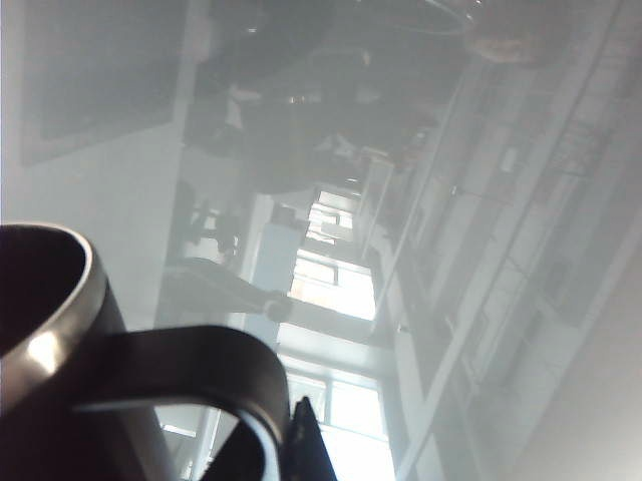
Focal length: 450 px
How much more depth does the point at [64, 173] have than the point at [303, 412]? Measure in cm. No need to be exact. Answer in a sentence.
Subtracting the depth of the point at [303, 412] from that of the point at [64, 173] gives 24 centimetres.

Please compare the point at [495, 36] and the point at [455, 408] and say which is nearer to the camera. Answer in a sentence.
Comparing the point at [495, 36] with the point at [455, 408], the nearer to the camera is the point at [495, 36].

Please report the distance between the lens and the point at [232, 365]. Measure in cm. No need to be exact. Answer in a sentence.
The point at [232, 365] appears at a camera distance of 8 centimetres.

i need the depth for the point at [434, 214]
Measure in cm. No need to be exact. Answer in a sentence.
The z-distance from the camera to the point at [434, 214] is 33 centimetres.

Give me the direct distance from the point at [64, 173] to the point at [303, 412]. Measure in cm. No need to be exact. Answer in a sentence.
Measured in 3D, the distance from the point at [64, 173] to the point at [303, 412] is 31 centimetres.

